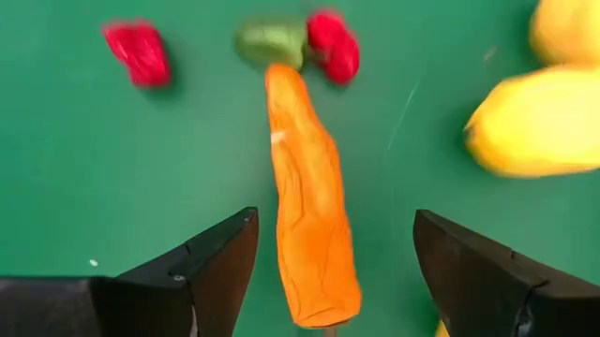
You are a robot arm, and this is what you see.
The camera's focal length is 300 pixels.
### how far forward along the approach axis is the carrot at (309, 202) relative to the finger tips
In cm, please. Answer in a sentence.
The approach-axis offset between the TCP and the carrot at (309, 202) is 1.3 cm.

